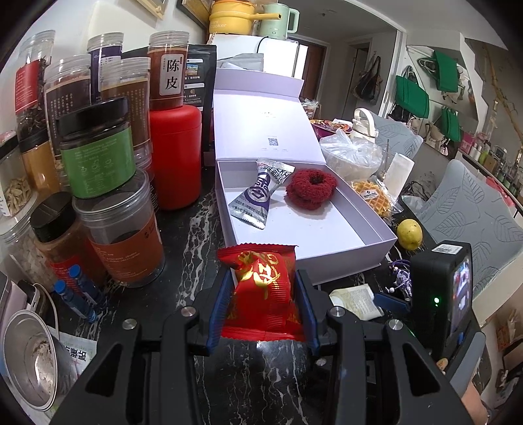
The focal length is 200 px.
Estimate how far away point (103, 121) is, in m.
0.10
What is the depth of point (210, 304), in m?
0.08
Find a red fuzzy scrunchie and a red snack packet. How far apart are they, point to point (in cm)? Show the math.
Red fuzzy scrunchie: pixel (309, 188), depth ≈ 31.7 cm
Red snack packet: pixel (262, 312), depth ≈ 9.4 cm
Offset in the image plane ≈ 12.7 cm
Depth offset = 31.7 - 9.4 = 22.3 cm
Total distance = sqrt(offset in the image plane^2 + depth offset^2) = sqrt(12.7^2 + 22.3^2) = 25.7 cm
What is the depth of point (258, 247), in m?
0.12
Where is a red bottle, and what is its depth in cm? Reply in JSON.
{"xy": [175, 128], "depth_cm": 22.1}
